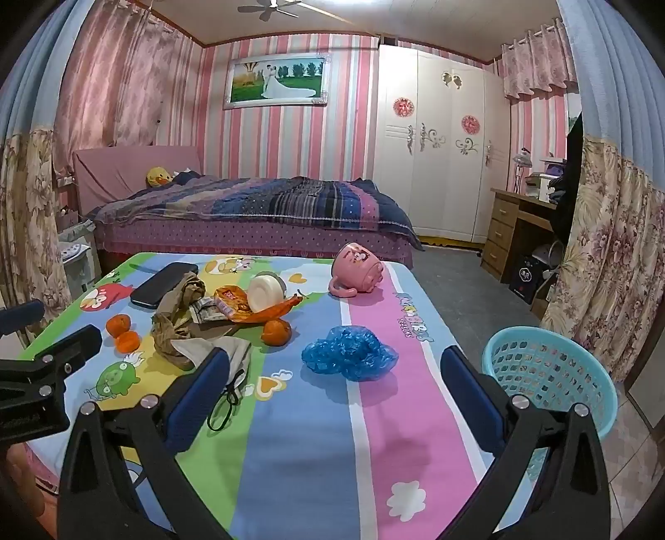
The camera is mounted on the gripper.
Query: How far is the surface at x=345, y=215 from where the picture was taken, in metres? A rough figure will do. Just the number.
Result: 1.17
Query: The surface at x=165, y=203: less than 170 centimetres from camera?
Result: Yes
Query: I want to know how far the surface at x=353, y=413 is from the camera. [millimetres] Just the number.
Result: 226
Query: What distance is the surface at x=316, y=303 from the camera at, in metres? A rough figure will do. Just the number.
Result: 0.42
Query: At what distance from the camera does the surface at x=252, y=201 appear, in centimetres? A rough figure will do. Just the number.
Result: 123
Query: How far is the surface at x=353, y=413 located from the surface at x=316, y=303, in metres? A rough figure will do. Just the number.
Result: 0.22
